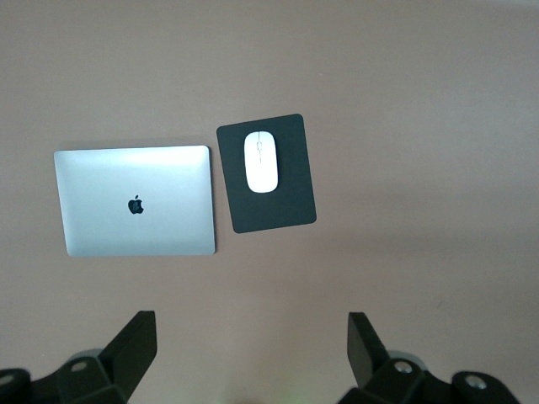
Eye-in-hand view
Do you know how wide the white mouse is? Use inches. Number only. 2.3
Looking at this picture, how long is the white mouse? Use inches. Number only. 4.4
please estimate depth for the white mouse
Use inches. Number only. 23.5
